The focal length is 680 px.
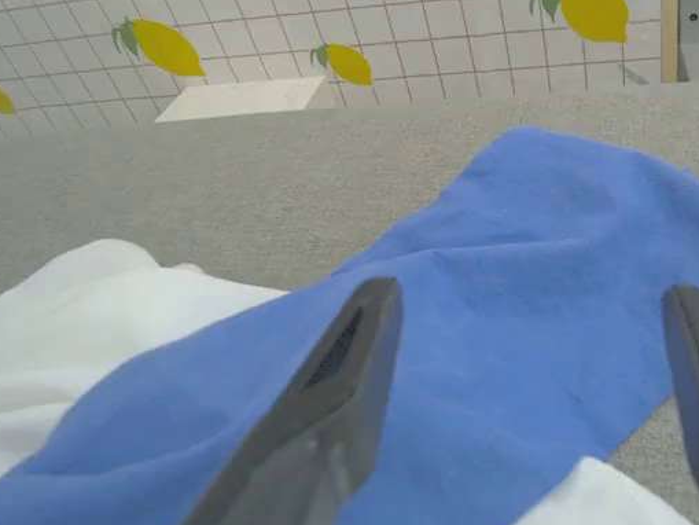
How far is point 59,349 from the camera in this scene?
25.3 centimetres

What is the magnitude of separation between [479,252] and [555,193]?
0.146 feet

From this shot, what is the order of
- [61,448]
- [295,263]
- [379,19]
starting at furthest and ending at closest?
[379,19], [295,263], [61,448]

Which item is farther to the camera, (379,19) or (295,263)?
(379,19)

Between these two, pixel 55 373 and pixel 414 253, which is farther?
pixel 55 373

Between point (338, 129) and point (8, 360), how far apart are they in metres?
0.192

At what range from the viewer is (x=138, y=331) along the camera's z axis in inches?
9.66

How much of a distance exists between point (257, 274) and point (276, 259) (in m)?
0.010

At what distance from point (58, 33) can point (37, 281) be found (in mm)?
889

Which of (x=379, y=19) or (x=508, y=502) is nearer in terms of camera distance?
(x=508, y=502)

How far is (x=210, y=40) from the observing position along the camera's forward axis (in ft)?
3.242

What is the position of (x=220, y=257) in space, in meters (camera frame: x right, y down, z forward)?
(-0.053, -0.002, 0.308)

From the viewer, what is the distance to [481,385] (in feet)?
0.615

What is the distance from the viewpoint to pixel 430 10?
2.791 feet

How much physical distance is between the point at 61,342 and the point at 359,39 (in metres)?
0.742

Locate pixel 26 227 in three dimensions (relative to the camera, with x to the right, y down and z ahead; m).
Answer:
(-0.156, -0.018, 0.377)

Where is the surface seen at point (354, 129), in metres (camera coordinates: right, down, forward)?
(0.004, -0.072, 0.373)

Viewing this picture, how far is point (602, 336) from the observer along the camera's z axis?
0.198 meters

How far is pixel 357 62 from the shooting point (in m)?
0.939

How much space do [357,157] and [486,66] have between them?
1.955 feet

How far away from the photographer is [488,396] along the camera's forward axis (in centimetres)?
18.5

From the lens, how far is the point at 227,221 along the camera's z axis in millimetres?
329

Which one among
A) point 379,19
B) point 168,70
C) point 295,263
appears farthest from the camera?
point 168,70
